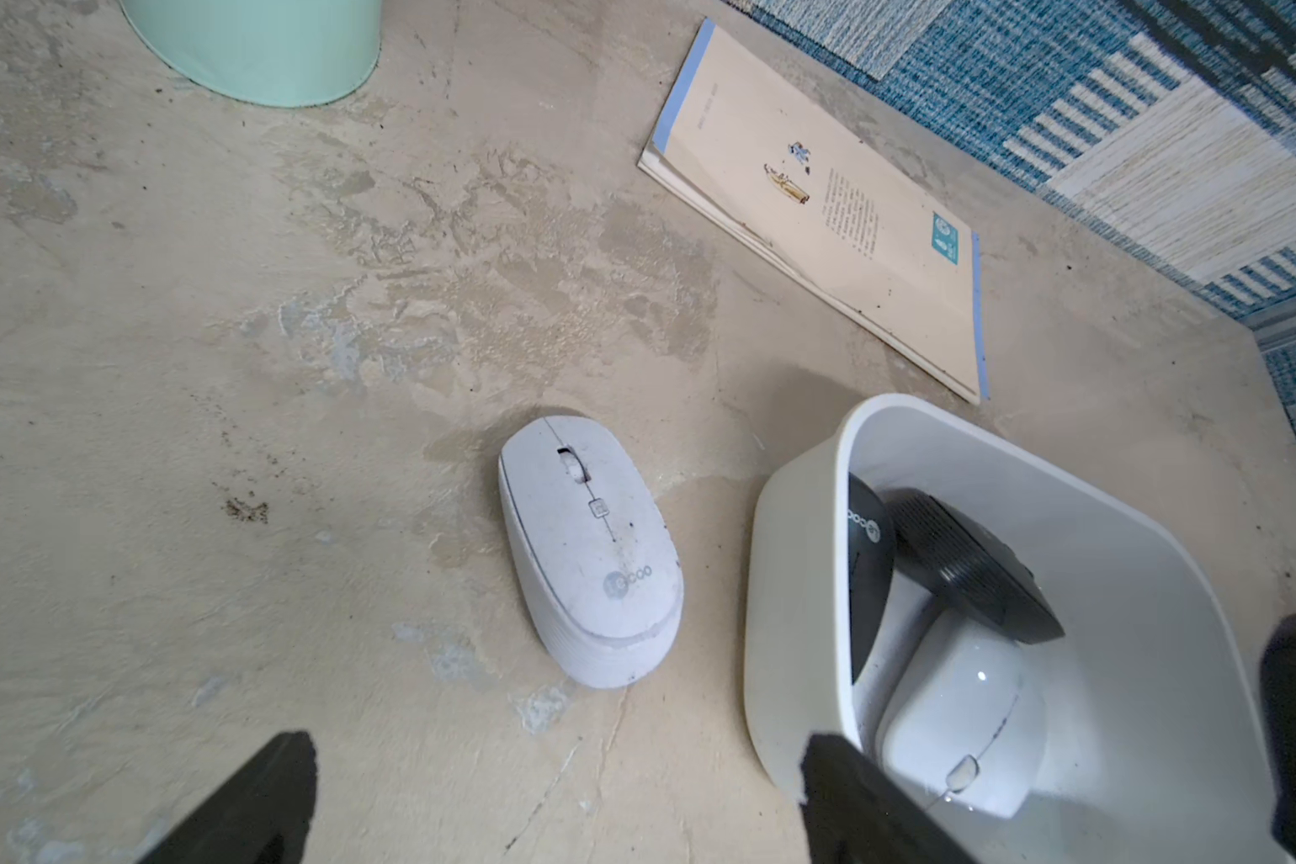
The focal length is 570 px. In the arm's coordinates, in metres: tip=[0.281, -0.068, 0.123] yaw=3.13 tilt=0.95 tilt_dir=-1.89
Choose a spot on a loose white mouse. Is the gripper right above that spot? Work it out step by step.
Loose white mouse: pixel (588, 553)
Where the gripper would land: (440, 738)
Error right in the picture ≈ 0.040 m
Error up in the picture ≈ 0.055 m
Picture right, in the arm's axes = (cos(yaw), sin(yaw)) = (cos(3.13), sin(3.13)) = (-1.000, 0.012)
Picture up, in the arm's axes = (-sin(yaw), cos(yaw)) = (-0.012, -1.000)
Move = error right · picture right + error up · picture up = 0.040 · (-1.000, 0.012) + 0.055 · (-0.012, -1.000) = (-0.041, -0.055) m
Goal = tip + move = (0.281, -0.068) + (-0.041, -0.055) = (0.240, -0.123) m
Length of the move = √((-0.041)² + (-0.055)²) = 0.069 m
Lined up (within 0.02 m)? 0.069 ≥ 0.02, so no
